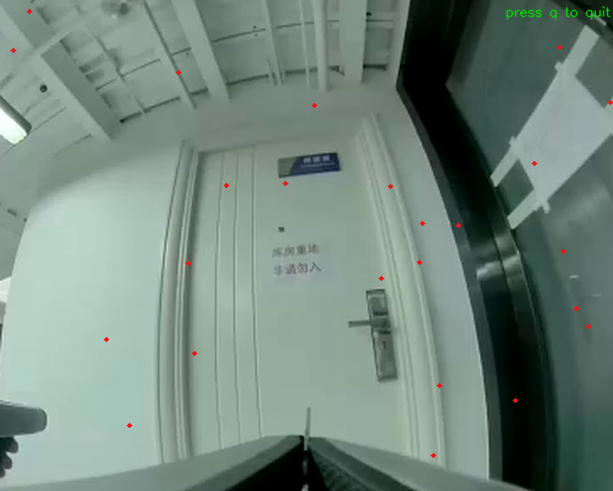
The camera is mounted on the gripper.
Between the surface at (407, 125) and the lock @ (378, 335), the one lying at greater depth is the surface at (407, 125).
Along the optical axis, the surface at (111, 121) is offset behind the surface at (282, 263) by 53.8 centimeters.
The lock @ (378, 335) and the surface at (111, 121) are 218.3 centimeters apart.
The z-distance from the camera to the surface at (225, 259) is 104.5 centimeters.
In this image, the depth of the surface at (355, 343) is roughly 84.8 centimeters.
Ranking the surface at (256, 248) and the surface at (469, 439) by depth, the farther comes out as the surface at (256, 248).
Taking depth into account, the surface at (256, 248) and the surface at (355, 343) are 55.4 centimeters apart.
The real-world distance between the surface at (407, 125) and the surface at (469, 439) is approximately 144.6 centimeters.
